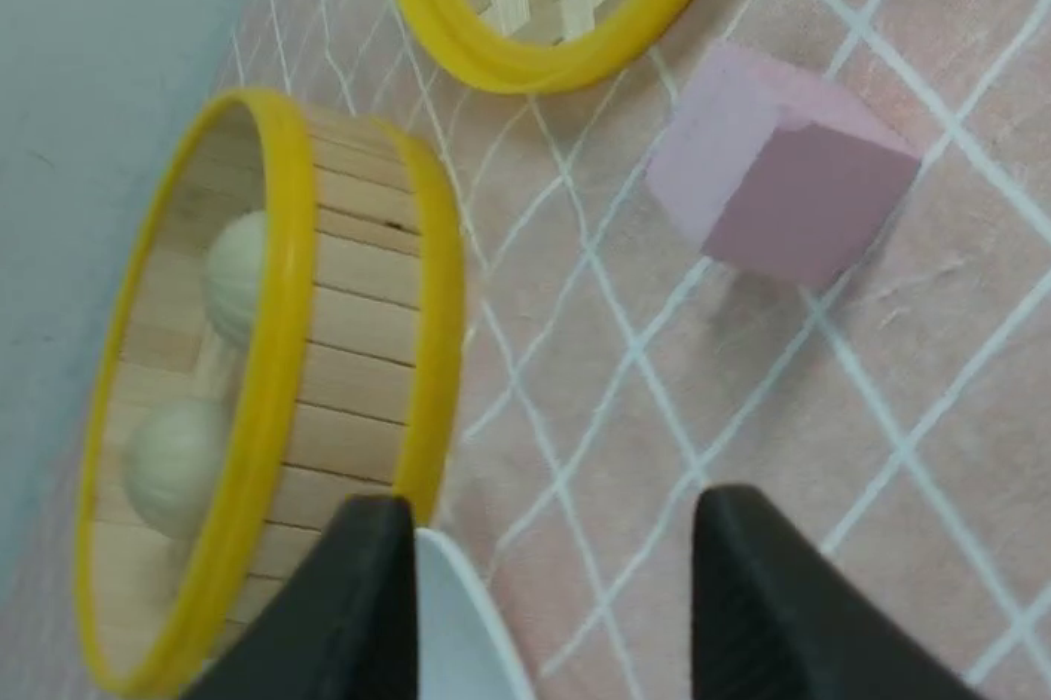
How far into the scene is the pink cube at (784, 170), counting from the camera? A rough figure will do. About 10in
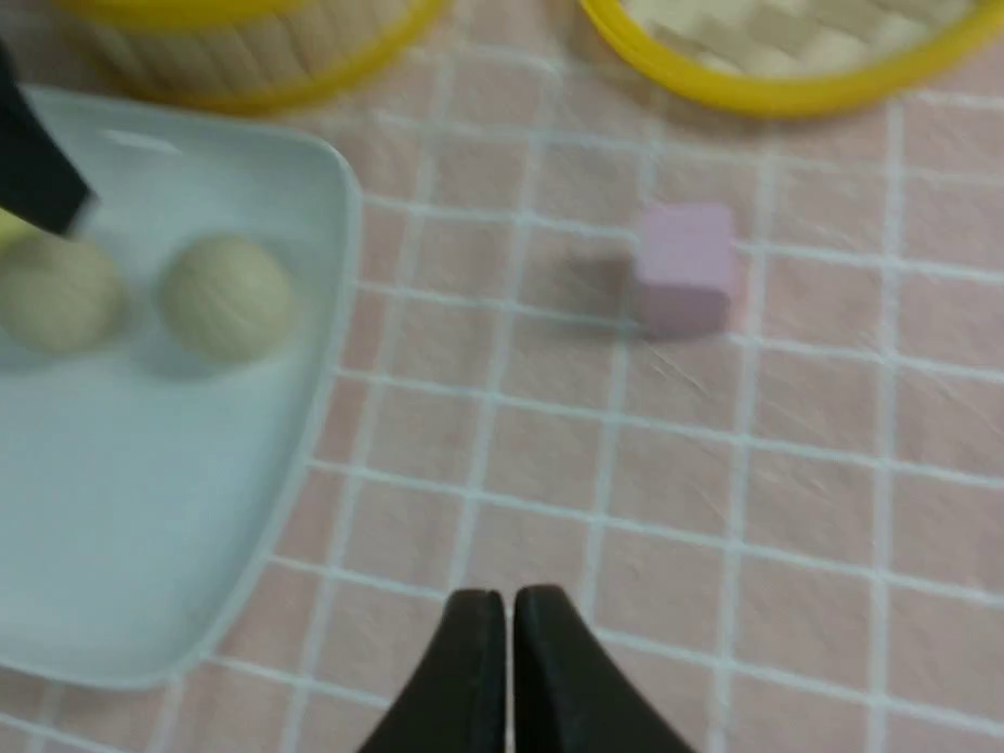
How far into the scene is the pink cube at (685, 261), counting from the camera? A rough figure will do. About 14in
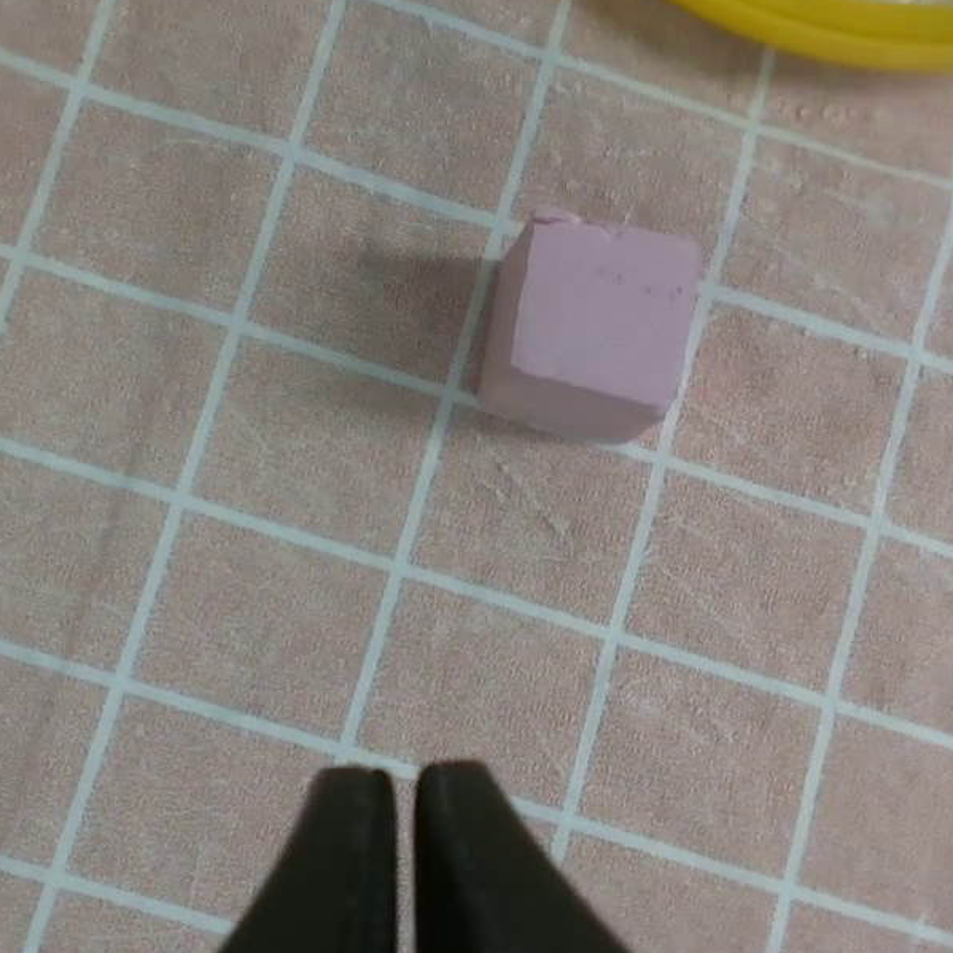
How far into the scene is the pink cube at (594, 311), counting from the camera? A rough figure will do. About 11in
